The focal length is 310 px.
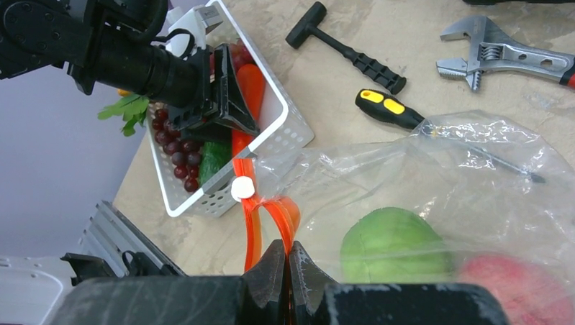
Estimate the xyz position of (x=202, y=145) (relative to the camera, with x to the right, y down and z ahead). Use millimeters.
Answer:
(-128, -25, 475)

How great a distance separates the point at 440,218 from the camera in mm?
291

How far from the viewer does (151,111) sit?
49.2cm

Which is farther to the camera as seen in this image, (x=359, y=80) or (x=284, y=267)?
(x=359, y=80)

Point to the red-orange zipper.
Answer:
(255, 223)

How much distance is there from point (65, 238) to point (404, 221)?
660 millimetres

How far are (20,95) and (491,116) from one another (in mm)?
674

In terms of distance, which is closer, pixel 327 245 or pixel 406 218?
pixel 406 218

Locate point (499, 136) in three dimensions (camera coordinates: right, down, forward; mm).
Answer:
(197, -24, 285)

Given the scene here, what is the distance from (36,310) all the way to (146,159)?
342 mm

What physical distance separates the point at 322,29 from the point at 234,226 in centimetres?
31.6

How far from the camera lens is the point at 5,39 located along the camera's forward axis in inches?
9.23

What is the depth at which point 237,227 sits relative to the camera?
443 millimetres

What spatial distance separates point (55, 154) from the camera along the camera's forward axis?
22.56 inches

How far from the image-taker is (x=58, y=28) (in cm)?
25.1

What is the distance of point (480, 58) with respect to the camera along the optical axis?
1.037 ft

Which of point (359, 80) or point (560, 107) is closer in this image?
point (560, 107)

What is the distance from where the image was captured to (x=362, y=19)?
0.431 metres
